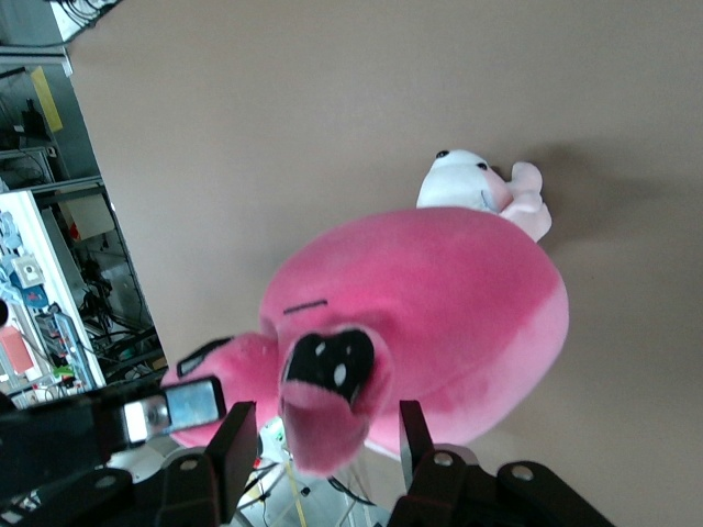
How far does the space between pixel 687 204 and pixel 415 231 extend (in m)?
0.399

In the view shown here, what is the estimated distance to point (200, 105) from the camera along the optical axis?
0.902m

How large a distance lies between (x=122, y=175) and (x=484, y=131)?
3.669 feet

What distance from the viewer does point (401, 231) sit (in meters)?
0.200

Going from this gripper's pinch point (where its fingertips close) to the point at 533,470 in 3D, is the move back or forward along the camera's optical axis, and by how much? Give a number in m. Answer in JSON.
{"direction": "back", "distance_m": 0.059}

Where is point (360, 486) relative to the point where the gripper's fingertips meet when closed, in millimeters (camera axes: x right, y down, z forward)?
(27, 462, 829)

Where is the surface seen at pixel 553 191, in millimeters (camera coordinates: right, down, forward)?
(242, -90, 514)

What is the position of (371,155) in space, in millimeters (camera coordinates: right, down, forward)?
(28, -172, 666)

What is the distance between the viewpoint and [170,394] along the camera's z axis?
181 mm

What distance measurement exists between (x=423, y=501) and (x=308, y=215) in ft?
2.403

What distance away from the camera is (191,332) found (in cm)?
131.9

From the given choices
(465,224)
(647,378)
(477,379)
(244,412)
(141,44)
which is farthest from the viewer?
(141,44)

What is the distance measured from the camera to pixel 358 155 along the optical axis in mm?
681

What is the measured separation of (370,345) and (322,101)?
61.0cm

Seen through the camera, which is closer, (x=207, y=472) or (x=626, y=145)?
(x=207, y=472)

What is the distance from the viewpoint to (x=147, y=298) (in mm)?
1462

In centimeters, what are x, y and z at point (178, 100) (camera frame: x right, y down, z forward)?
(-39.3, -36.9, 94.4)

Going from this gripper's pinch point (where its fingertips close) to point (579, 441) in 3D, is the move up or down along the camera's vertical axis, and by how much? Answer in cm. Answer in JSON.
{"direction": "down", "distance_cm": 19.3}

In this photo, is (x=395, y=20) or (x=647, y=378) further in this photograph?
(x=395, y=20)

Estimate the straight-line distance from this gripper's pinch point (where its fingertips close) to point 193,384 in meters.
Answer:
0.061

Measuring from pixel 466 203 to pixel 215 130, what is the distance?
0.663m

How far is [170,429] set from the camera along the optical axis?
179 millimetres

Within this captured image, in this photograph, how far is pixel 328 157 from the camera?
72.2 centimetres

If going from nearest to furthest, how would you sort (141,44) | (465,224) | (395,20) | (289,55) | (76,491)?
1. (76,491)
2. (465,224)
3. (395,20)
4. (289,55)
5. (141,44)

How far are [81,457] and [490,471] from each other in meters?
0.718

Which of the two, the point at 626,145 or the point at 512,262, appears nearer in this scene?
the point at 512,262

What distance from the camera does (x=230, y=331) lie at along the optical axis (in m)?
1.155
